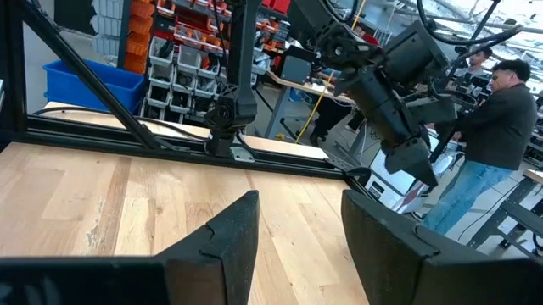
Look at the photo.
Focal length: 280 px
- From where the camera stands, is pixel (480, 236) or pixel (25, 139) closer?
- Pixel (25, 139).
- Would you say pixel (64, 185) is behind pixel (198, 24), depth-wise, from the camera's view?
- No.
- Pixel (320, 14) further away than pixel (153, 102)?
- No.
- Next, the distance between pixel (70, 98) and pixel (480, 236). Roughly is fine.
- 346 centimetres.
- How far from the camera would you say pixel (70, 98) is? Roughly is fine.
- 178 centimetres.
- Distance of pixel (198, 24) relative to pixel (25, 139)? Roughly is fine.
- 186 centimetres.
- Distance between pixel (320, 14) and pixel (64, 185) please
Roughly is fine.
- 47 centimetres.
